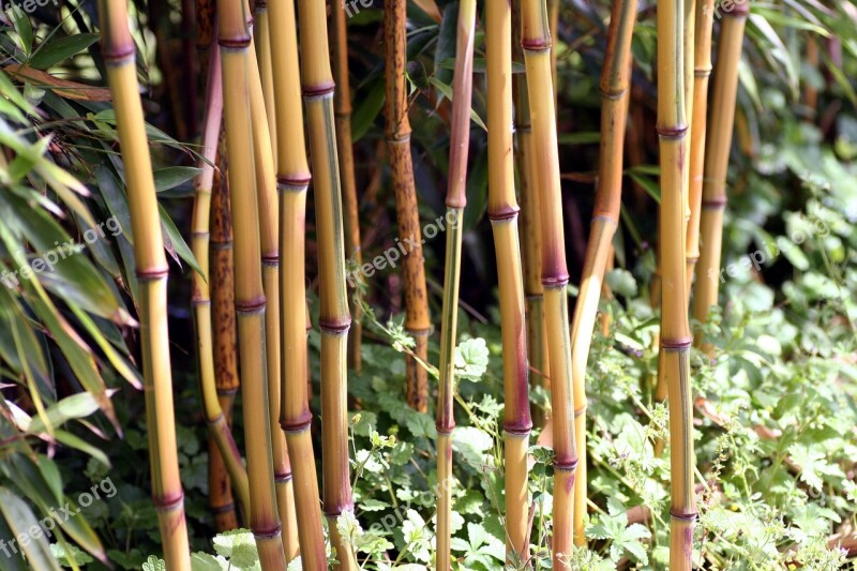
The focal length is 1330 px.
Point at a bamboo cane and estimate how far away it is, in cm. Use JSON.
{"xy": [270, 299], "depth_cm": 128.6}
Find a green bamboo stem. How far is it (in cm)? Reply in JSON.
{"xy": [204, 288], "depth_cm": 145.1}
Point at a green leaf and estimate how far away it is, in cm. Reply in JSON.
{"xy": [61, 49], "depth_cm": 127.3}
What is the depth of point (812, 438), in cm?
166.9
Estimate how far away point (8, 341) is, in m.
1.11
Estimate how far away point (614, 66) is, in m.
1.41
